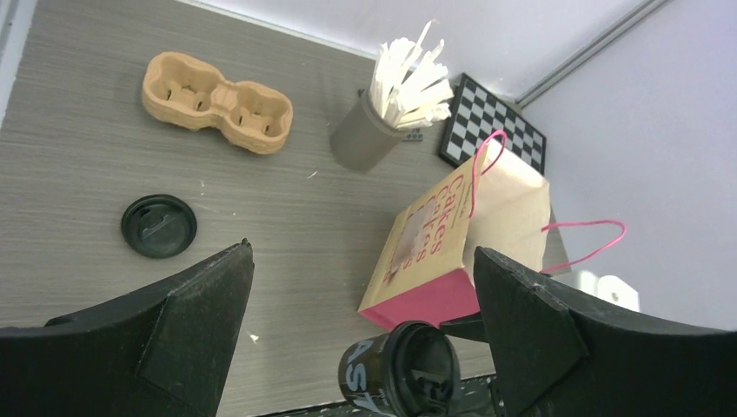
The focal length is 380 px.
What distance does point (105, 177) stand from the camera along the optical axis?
51.7cm

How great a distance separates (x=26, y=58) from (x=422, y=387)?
0.677 metres

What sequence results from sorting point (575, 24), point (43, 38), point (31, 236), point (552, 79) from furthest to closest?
1. point (552, 79)
2. point (575, 24)
3. point (43, 38)
4. point (31, 236)

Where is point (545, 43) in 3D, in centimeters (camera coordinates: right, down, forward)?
(45.0, -42.4, 94.6)

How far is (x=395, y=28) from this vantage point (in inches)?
33.18

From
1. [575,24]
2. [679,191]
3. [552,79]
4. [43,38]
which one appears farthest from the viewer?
[552,79]

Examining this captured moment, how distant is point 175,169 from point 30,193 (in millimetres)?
171

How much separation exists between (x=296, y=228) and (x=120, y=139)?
29.0cm

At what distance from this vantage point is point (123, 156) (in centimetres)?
53.9

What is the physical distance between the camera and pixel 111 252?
1.599ft

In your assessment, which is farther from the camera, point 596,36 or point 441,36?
point 596,36

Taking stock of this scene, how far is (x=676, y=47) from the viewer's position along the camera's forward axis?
80.8 cm

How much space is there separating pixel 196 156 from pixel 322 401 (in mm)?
418

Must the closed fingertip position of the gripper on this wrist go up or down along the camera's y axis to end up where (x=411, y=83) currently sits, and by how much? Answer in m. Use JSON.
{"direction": "up", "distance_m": 0.210}

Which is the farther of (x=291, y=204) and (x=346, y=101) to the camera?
(x=346, y=101)

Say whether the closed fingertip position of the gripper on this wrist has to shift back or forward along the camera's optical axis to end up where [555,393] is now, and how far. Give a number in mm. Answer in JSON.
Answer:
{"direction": "back", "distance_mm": 64}

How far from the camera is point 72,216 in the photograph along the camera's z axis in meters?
0.482

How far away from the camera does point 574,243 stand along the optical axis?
960mm

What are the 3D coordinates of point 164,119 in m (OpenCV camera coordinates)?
(-0.297, -0.133, 0.544)

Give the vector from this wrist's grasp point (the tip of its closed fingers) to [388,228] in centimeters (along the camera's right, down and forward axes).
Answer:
(4.0, 1.5, 56.6)

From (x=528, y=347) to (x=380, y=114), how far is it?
0.534 meters

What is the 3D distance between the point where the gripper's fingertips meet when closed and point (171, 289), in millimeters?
71

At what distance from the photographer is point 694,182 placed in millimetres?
758

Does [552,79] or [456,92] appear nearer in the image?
[456,92]

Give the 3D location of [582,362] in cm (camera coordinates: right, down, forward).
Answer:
(4.3, 3.1, 7.5)

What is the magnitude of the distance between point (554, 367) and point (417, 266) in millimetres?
415

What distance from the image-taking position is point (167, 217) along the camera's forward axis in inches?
20.80
